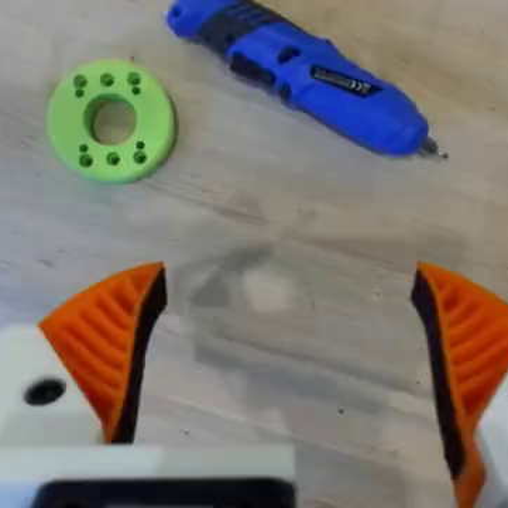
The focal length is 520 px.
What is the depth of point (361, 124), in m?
0.373
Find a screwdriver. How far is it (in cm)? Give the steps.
Pixel: (347, 99)
Endpoints: (294, 108), (331, 43)
Apparent size = sqrt((331 - 294)**2 + (108 - 43)**2) = 75 px
True size ~ 5.4 cm
Distance from the camera = focal length * true size / apparent size = 520 * 5.4 / 75 = 37.4 cm
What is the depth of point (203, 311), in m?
0.415
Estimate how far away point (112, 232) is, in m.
0.408
